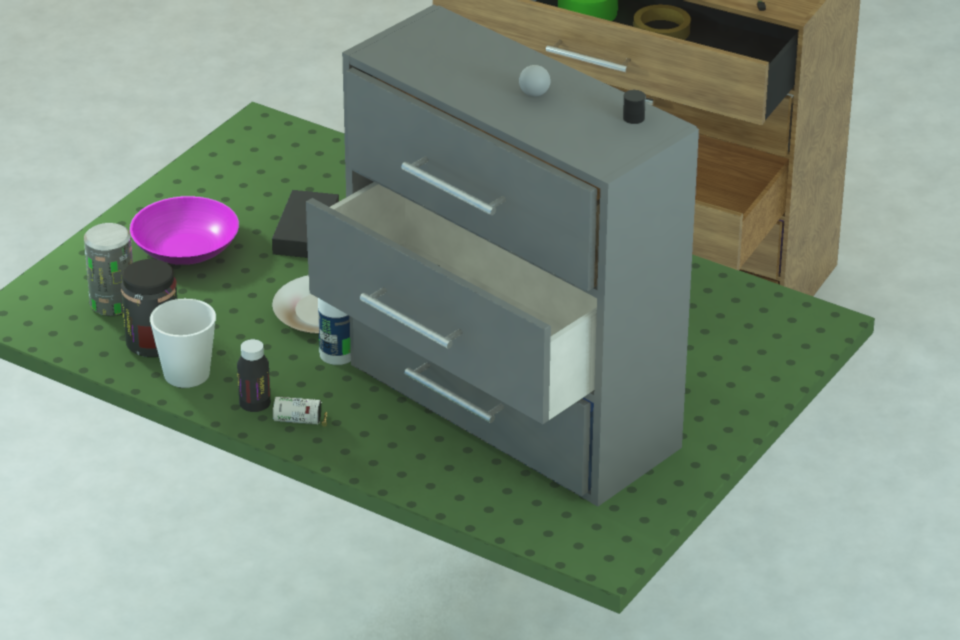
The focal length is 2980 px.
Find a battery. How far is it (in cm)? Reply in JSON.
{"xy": [297, 410], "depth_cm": 404.3}
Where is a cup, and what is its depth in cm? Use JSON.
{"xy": [184, 340], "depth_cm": 406.7}
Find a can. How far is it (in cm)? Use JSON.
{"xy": [107, 266], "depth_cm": 421.0}
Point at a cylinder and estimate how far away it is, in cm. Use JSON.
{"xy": [634, 106], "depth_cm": 372.1}
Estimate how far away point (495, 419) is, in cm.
397.3
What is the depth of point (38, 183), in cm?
579.9
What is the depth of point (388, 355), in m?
4.080
